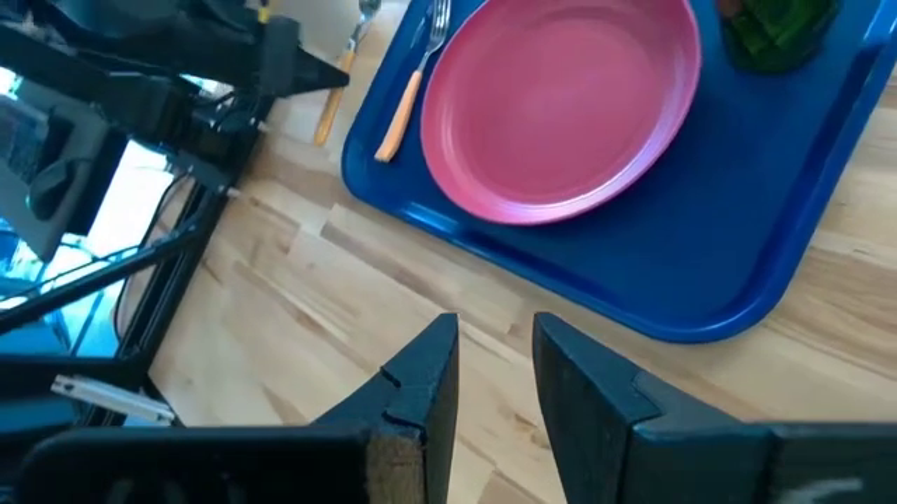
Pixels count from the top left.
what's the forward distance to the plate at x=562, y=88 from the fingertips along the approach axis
35 cm.

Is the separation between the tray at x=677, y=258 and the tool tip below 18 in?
Yes.

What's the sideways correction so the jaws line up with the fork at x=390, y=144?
Left 9 cm.

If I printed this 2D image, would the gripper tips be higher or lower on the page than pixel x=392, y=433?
Higher.

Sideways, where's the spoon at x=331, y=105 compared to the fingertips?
Left 14 cm.

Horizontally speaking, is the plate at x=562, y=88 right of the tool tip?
Yes.

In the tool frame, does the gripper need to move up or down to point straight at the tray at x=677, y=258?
Down.

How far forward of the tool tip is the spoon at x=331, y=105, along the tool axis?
37 cm.

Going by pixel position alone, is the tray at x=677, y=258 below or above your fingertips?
Above.

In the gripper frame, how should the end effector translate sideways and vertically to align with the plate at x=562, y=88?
Right 9 cm, up 5 cm.

